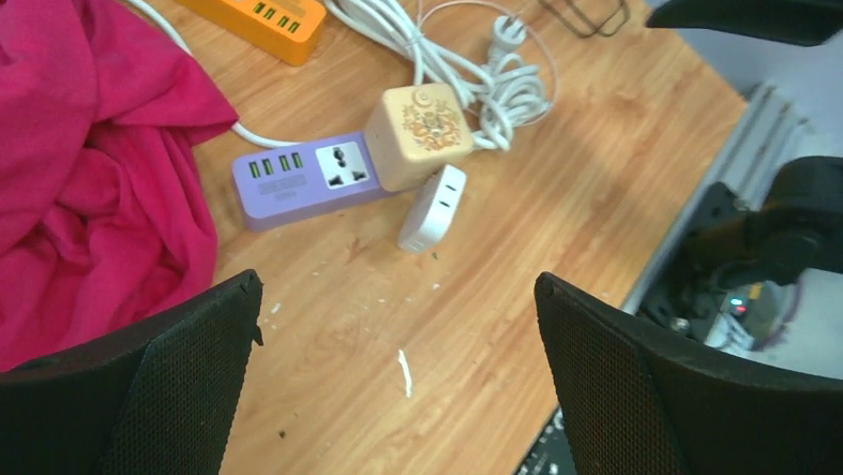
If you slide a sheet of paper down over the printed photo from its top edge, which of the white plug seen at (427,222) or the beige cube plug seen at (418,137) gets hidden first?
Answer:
The beige cube plug.
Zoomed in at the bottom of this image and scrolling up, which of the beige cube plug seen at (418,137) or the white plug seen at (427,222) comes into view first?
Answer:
The white plug.
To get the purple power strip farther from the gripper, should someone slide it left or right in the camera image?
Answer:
Left.
